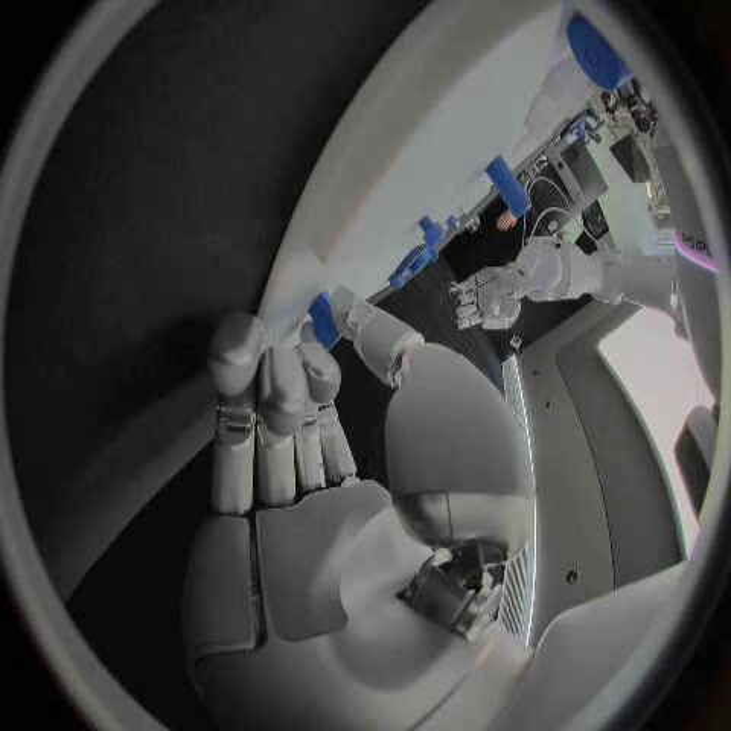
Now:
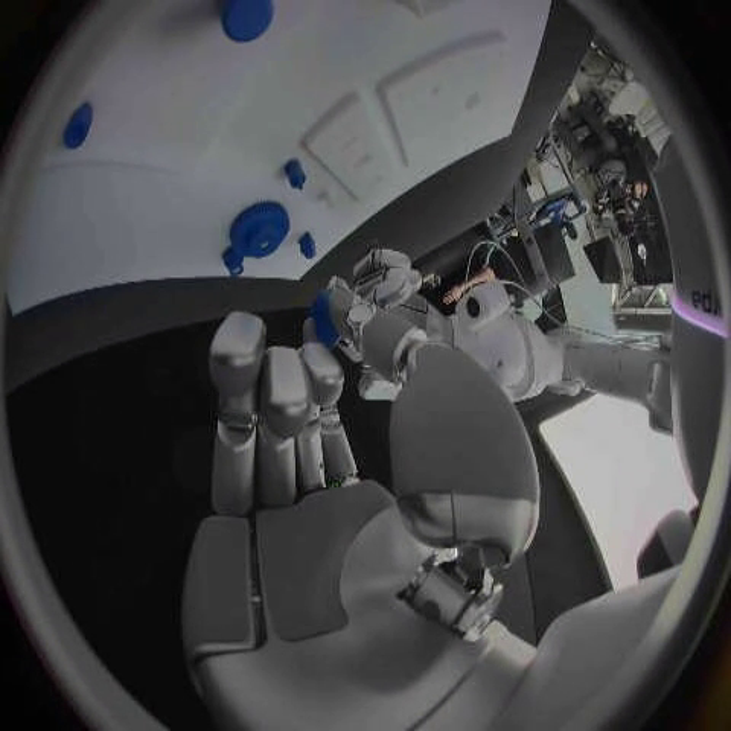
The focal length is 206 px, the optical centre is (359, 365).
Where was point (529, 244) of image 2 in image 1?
[560, 168]
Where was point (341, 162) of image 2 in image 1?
[470, 204]
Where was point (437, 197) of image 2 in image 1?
hidden
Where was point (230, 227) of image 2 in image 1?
[403, 259]
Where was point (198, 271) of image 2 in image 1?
[370, 294]
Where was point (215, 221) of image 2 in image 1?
[399, 259]
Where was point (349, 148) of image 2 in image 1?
[476, 196]
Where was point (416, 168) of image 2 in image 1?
hidden
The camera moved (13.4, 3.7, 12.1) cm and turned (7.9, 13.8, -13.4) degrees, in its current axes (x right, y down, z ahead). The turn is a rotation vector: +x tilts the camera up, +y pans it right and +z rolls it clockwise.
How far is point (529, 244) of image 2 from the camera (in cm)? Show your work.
Match in image 1: (560, 168)
Lens distortion: too large to triangulate
Depth ≈ 87.9 cm
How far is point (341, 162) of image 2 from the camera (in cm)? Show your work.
Match in image 1: (470, 204)
Lens distortion: too large to triangulate
Depth ≈ 14.6 cm
